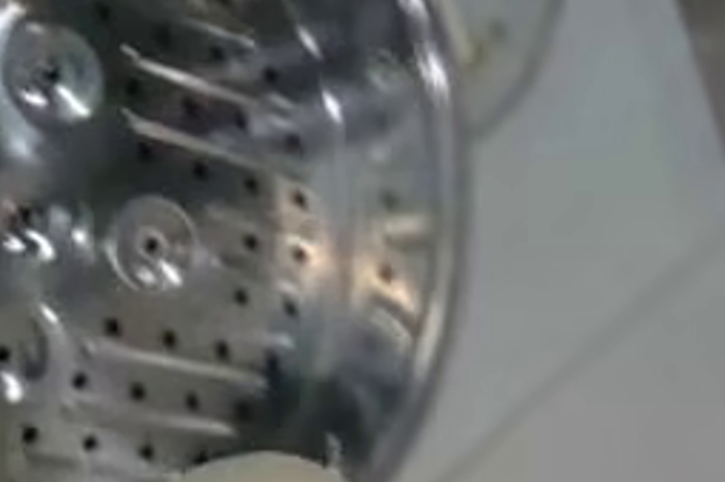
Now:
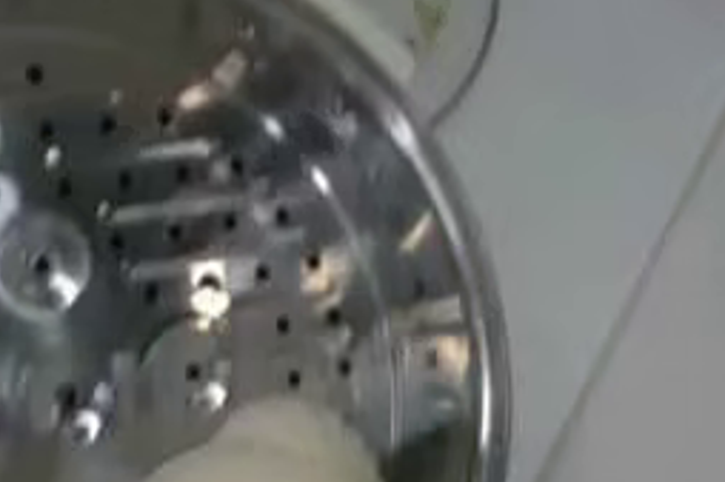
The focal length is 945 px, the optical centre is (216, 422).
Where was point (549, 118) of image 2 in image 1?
[531, 193]
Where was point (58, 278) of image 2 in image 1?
[65, 94]
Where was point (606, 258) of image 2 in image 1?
[529, 338]
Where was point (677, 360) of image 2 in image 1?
[557, 450]
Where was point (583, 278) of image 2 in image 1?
[504, 347]
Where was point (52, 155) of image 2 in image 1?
out of view
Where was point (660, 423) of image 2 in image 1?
out of view
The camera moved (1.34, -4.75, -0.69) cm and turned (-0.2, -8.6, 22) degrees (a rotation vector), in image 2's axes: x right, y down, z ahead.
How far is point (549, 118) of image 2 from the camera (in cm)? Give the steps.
Same point in image 1: (531, 193)
Lens distortion: small
Without the rotation = (531, 193) rotated by (0.2, 8.6, -22) degrees = (576, 42)
Shift in y = 42 - 118 = -76 px
Pixels from centre = 42 - 422 = -380 px
Depth = (focal length * move down - pixels from centre * move ahead) / shift = (945 * (-4.75) - (-380) * (-0.69)) / (-76) = (-4488.75 - 262.2) / (-76) = -4750.95 / (-76) = 62.5 cm
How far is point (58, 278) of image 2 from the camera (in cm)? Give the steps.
Same point in image 1: (65, 94)
Lens distortion: small
Without the rotation = (65, 94) rotated by (0.2, 8.6, -22) degrees = (95, 150)
Shift in y = 150 - 278 = -128 px
Pixels from centre = 150 - 422 = -272 px
Depth = (focal length * move down - pixels from centre * move ahead) / shift = (945 * (-4.75) - (-272) * (-0.69)) / (-128) = (-4488.75 - 187.68) / (-128) = -4676.43 / (-128) = 36.5 cm
